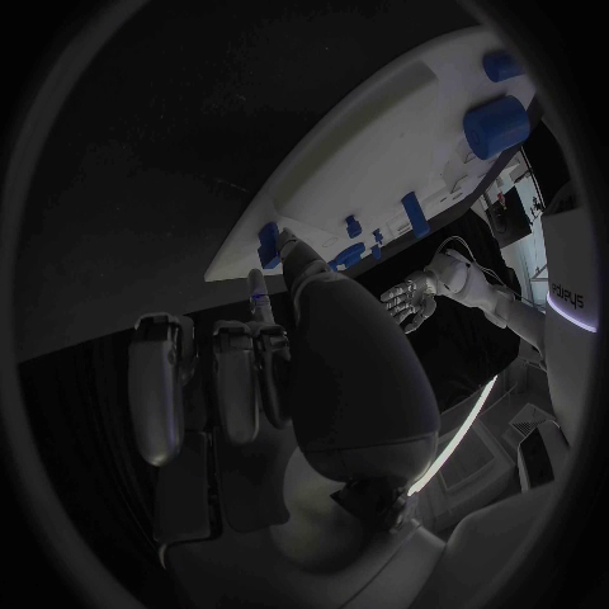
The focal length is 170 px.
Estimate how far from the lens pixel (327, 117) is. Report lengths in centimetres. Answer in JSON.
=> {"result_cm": 7.2}
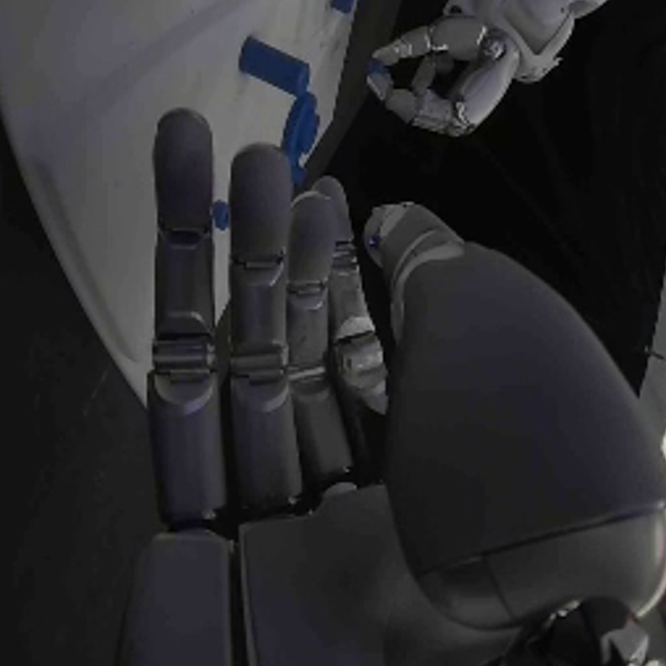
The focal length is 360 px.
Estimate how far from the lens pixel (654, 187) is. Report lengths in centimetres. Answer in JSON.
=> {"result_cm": 74.6}
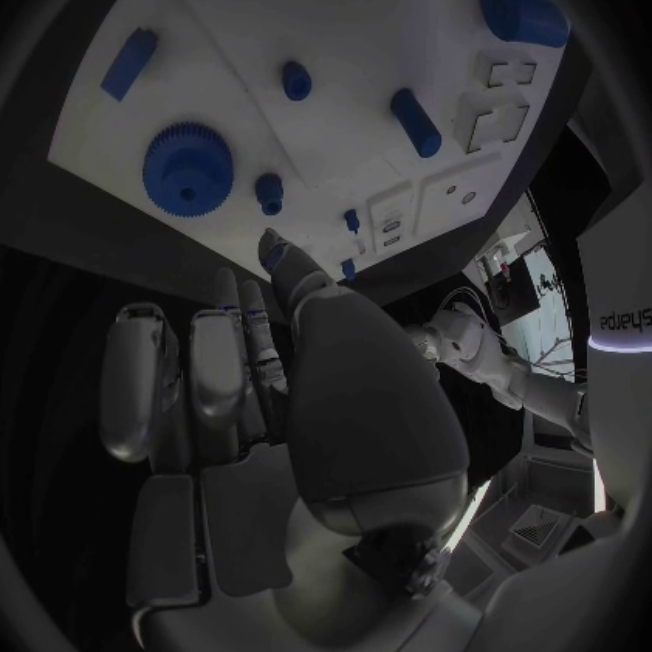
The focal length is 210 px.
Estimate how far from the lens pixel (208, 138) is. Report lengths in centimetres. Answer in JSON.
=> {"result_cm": 9.1}
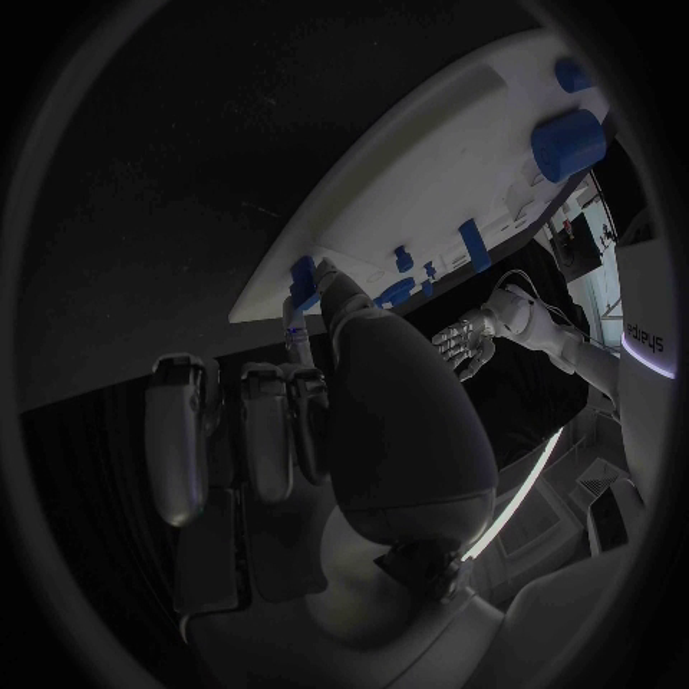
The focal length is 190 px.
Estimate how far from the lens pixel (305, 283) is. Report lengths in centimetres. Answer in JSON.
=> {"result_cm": 12.3}
